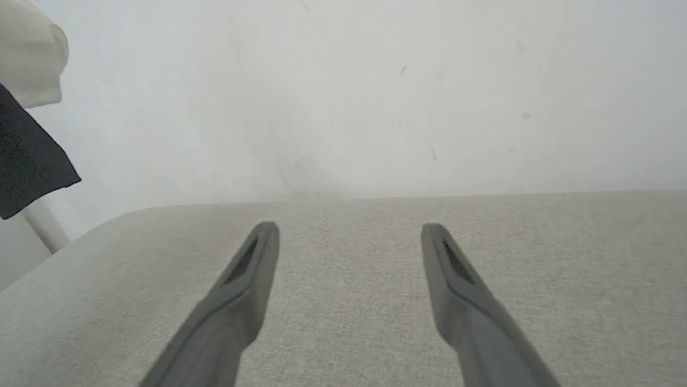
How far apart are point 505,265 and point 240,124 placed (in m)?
0.476

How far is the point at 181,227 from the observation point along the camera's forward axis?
18.71 inches

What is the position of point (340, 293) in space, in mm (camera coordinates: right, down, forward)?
(-2, 77, 288)

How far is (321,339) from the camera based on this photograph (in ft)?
0.827

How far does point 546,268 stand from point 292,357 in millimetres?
191

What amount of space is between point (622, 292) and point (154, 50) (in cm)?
67.0

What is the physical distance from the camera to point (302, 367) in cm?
23.5

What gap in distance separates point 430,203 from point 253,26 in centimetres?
34.9

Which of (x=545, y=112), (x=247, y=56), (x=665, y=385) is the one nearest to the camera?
(x=665, y=385)

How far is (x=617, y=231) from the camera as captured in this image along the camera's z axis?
29.4cm

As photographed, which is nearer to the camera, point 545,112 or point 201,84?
point 545,112

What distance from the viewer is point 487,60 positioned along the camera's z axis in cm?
44.6

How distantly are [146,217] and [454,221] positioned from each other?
43.5 cm

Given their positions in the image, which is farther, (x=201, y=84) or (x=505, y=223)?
(x=201, y=84)

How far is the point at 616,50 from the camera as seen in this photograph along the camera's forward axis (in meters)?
0.397

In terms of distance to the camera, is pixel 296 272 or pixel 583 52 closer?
pixel 296 272

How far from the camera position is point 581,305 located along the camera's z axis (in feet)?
0.764

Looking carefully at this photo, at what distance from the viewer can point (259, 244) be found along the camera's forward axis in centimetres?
9.6

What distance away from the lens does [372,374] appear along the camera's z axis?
0.725 ft

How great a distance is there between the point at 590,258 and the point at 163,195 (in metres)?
0.751

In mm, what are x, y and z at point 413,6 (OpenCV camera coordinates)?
(84, -225, 440)

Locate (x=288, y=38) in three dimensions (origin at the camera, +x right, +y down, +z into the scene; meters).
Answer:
(-0.077, -0.214, 0.512)

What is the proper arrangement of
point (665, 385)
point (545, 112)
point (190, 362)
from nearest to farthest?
1. point (190, 362)
2. point (665, 385)
3. point (545, 112)
